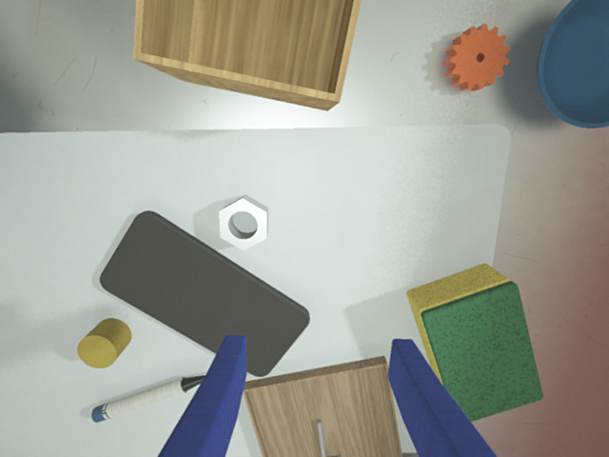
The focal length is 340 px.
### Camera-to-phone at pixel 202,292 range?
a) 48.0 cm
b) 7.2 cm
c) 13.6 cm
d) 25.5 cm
d)

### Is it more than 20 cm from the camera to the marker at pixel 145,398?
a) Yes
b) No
a)

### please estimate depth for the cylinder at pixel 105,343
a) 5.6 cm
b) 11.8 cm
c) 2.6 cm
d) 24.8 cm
d)

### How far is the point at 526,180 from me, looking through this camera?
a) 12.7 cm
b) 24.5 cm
b)

